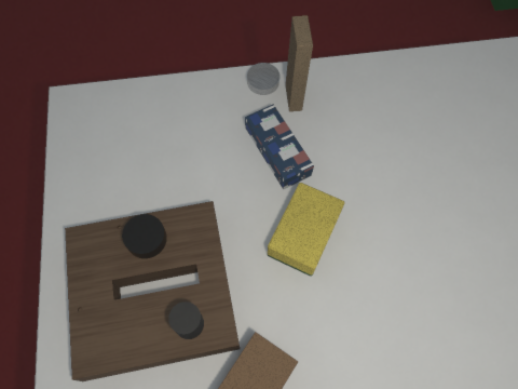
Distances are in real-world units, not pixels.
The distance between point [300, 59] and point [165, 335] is 15 in.
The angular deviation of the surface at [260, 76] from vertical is 90 degrees.
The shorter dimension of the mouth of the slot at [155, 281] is 1 in.
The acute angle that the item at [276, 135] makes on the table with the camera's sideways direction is 62 degrees.
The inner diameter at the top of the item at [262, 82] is 2 in.
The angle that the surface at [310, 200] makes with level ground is 0 degrees.
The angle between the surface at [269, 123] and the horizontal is 0 degrees.
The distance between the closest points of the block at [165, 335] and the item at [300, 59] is 8 in.
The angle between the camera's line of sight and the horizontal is 66 degrees.
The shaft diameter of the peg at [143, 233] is 2 in.
